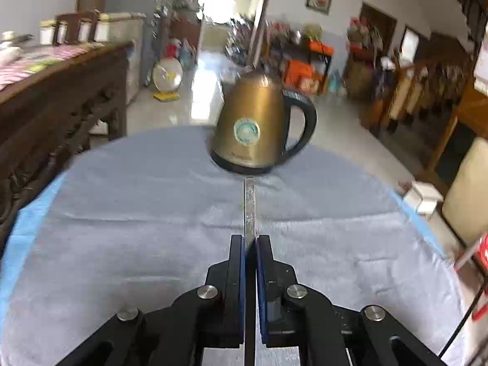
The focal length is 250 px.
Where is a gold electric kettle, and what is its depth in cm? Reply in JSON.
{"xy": [249, 141], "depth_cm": 50.6}
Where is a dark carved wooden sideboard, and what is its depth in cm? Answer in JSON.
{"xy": [47, 116], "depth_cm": 36.3}
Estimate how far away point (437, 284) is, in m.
0.369
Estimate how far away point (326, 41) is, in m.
4.166
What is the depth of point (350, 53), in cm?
433.1
